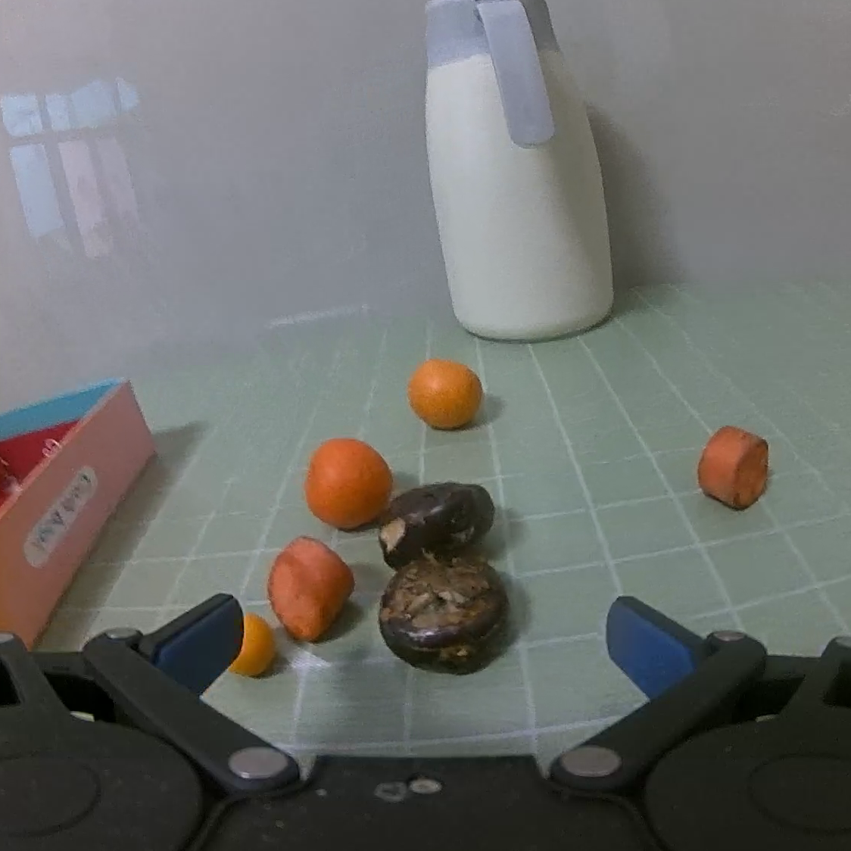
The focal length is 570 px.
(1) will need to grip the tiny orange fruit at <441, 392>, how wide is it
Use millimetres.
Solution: 38
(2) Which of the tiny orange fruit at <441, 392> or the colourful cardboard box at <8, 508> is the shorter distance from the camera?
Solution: colourful cardboard box
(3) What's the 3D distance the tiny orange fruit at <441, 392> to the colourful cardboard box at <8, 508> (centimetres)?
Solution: 22.1
